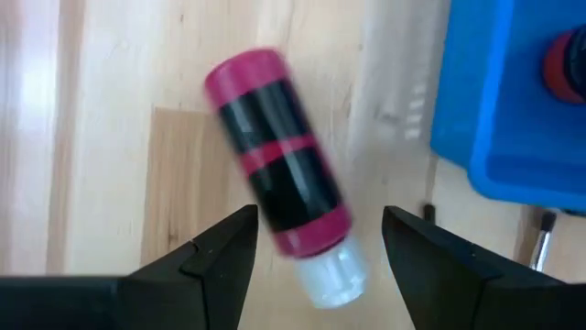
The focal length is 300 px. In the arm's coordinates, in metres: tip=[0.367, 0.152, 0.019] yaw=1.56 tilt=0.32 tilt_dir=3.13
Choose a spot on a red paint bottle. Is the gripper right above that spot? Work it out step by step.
Red paint bottle: at (278, 165)
Spot straight below the gripper: (322, 217)
Gap right in the picture ≈ -0.015 m
Gap up in the picture ≈ 0.020 m
Picture right, in the arm's axes = (cos(yaw), sin(yaw)) = (cos(1.56), sin(1.56)) = (0.011, 1.000)
Picture up, in the arm's axes = (-sin(yaw), cos(yaw)) = (-1.000, 0.011)
Move = gap right · picture right + gap up · picture up = -0.015 · (0.011, 1.000) + 0.020 · (-1.000, 0.011) = (-0.020, -0.015) m
New position = tip + move = (0.367, 0.152) + (-0.020, -0.015) = (0.347, 0.137) m
Length of the move = √((-0.020)² + (-0.015)²) = 0.025 m
Lined up (within 0.02 m)? 0.025 ≥ 0.02, so no
